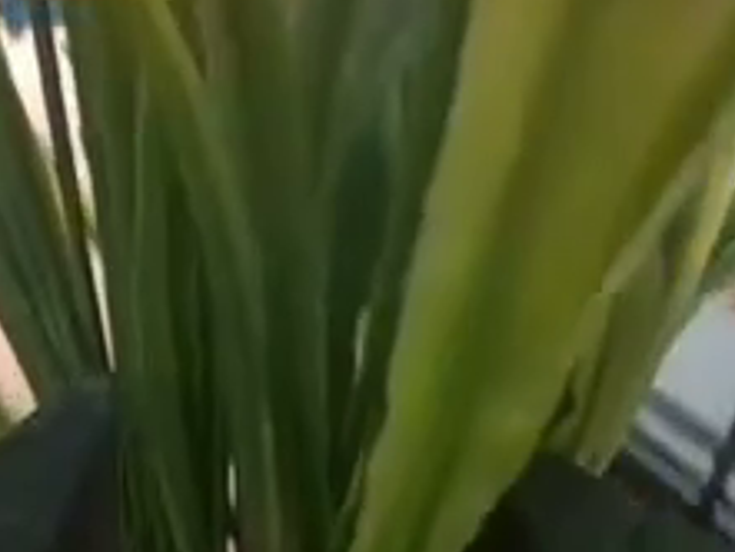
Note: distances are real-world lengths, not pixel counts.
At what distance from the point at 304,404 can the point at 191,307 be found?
0.012 m

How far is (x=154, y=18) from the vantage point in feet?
0.246

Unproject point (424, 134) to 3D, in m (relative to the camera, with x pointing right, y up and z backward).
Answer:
(0.004, 0.010, -0.077)

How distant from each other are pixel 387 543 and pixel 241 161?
30 millimetres

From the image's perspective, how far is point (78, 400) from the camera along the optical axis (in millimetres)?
91

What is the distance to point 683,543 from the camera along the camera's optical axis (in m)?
0.075

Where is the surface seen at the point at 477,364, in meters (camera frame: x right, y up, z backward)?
(0.007, -0.006, -0.075)

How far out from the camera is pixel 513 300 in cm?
7.3

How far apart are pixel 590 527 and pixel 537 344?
1.3 cm

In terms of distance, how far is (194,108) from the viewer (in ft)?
0.254

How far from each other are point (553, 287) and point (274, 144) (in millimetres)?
22

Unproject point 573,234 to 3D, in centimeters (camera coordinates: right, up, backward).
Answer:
(1.2, 0.3, -7.1)

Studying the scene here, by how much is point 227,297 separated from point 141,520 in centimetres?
2.4

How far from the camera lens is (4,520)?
69 millimetres

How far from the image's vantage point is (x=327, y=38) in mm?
76

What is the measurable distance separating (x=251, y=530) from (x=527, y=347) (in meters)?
0.030

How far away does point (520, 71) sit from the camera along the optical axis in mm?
66

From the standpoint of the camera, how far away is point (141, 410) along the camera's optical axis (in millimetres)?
90
